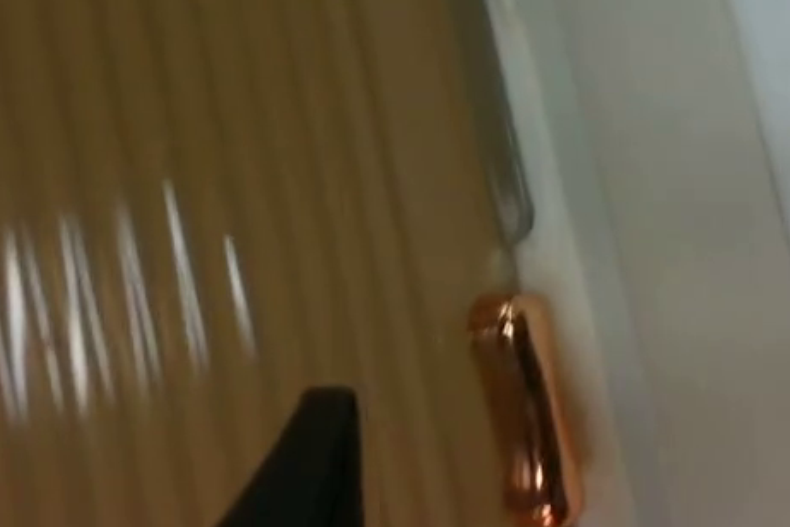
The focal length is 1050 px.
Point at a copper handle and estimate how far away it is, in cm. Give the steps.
Pixel: (525, 413)
Opposite edges: (492, 419), (562, 404)
Size in pixels = √((562 - 492)² + (419 - 404)²) = 72 px
Physical size ≈ 1.4 cm
Distance from the camera = focal length × physical size / size in pixels = 1050 × 1.4 / 72 = 20.4 cm
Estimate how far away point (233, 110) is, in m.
0.208
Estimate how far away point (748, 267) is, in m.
0.289
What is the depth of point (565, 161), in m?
0.232
